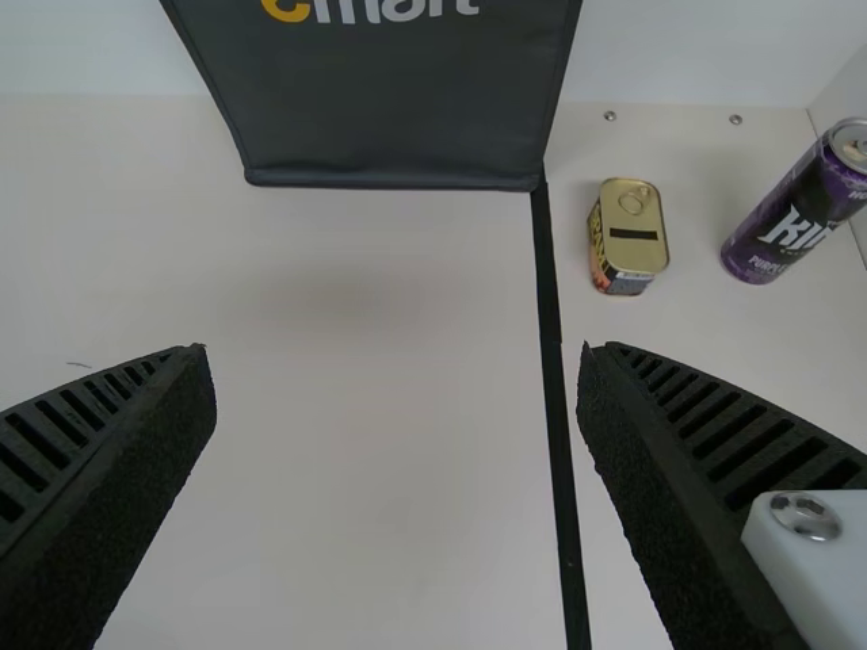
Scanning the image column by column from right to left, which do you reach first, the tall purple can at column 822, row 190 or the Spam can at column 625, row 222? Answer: The tall purple can.
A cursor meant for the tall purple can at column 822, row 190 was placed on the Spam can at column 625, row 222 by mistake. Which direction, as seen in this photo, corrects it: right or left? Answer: Right.
